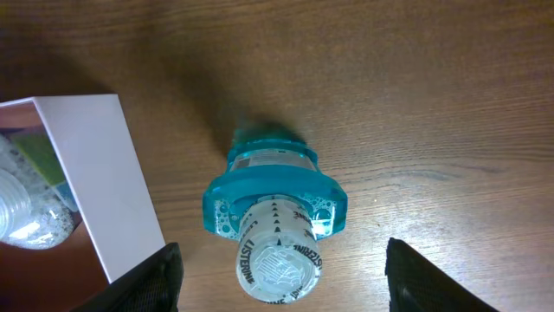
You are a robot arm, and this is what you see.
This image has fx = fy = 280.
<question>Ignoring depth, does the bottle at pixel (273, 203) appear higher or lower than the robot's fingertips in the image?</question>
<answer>higher</answer>
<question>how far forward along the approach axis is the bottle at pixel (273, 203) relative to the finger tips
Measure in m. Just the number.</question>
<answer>0.027</answer>
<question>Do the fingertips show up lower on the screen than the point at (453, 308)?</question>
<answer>no</answer>
